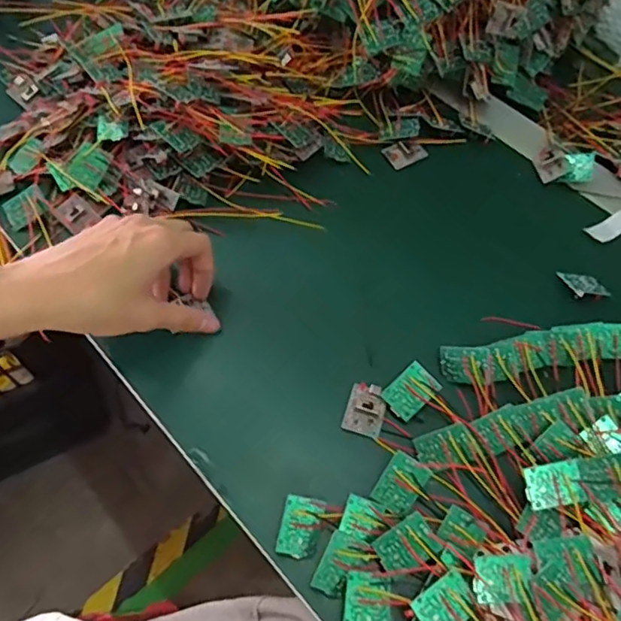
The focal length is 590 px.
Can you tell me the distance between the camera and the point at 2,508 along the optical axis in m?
1.093

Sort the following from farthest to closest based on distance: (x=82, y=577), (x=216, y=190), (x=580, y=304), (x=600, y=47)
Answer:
(x=82, y=577) > (x=600, y=47) > (x=216, y=190) > (x=580, y=304)

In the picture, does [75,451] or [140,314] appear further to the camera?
[75,451]

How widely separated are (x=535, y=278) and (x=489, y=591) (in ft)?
0.806

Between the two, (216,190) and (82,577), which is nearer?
(216,190)

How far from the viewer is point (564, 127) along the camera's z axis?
0.578 metres

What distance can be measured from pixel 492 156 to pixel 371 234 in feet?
0.472

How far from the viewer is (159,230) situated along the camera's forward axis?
15.64 inches

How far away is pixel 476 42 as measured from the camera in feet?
1.793

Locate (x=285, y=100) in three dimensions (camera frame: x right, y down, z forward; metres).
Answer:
(-0.022, -0.185, 0.523)

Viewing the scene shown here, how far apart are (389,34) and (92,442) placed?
0.937 m

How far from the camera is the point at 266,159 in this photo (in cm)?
50.4

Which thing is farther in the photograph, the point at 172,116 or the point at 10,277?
the point at 172,116

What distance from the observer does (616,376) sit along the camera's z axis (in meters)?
0.430

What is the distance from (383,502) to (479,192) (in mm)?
290

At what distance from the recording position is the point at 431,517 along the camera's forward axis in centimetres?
38.1

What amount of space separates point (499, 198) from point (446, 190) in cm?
4.7

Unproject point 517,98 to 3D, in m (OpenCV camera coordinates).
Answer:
(0.204, -0.209, 0.585)

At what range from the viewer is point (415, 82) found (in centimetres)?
57.7

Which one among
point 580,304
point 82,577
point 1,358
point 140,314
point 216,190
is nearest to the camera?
point 140,314

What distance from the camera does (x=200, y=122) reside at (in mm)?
491

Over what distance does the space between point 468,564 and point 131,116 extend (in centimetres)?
42.2

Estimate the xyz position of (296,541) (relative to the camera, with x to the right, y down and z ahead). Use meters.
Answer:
(-0.009, 0.144, 0.369)
